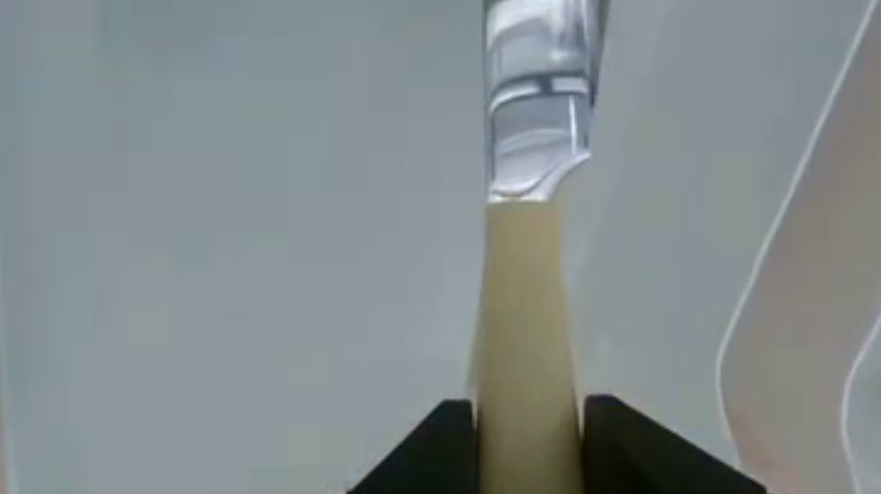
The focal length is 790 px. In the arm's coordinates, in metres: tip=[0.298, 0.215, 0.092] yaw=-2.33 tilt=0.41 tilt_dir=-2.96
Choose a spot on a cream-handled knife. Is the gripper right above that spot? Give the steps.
Cream-handled knife: at (531, 305)
Where the gripper would land: (358, 156)
Gap right in the image ≈ 0.001 m
Gap up in the image ≈ 0.018 m (measured parallel to the ground, though from here the point appears below the landing spot)
Image right, in the arm's axes = (cos(yaw), sin(yaw)) = (cos(-2.33), sin(-2.33)) = (-0.688, -0.725)
Image up, in the arm's axes = (-sin(yaw), cos(yaw)) = (0.725, -0.688)
Move = gap right * image right + gap up * image up = 0.001 * (-0.688, -0.725) + 0.018 * (0.725, -0.688) = (0.012, -0.013) m
Target = tip + move = (0.298, 0.215) + (0.012, -0.013) = (0.310, 0.202) m
Distance to move = sqrt(0.012^2 + (-0.013)^2) = 0.018 m
Lined up (within 0.02 m)? 0.018 < 0.02, so yes
